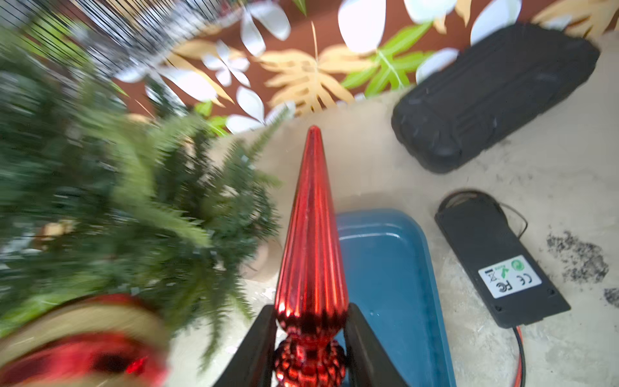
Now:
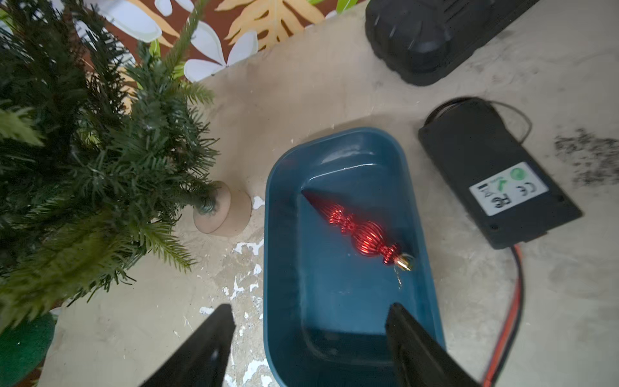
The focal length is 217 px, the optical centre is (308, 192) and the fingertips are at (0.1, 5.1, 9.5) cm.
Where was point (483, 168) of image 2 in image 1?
[489, 256]
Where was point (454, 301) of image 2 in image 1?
[464, 370]
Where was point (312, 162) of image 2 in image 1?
[342, 227]
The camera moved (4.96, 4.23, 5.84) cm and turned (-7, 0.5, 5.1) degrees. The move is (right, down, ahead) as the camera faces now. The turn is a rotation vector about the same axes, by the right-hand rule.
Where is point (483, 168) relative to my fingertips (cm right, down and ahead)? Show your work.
In image 1: (489, 256)
Lens distortion: small, but non-square pixels can throw off triangulation
Depth by eye ~ 21.8 cm
Right of the camera = (x - centre x) * depth / focal length = (483 - 308) * 21.8 / 217 = 17.6 cm
Down from the camera = (y - centre y) * depth / focal length = (168 - 192) * 21.8 / 217 = -2.4 cm
From the fingertips = (right, down, depth) - fingertips = (17.6, -2.4, 21.8) - (0.1, 5.1, 9.5) = (17.5, -7.5, 12.3) cm
If I closed now, would that point be between the fingertips? no
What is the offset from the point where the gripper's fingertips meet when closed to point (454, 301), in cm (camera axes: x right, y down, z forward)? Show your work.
In image 1: (464, 370)
Lens distortion: small, but non-square pixels can throw off triangulation
Depth by eye ~ 21.9 cm
Right of the camera ~ 14.7 cm
Down from the camera ~ 10.2 cm
From the fingertips = (right, down, depth) - fingertips = (14.7, 10.2, 21.9) - (0.1, 5.1, 9.5) = (14.6, 5.1, 12.4) cm
If I closed now, would that point be between the fingertips? no
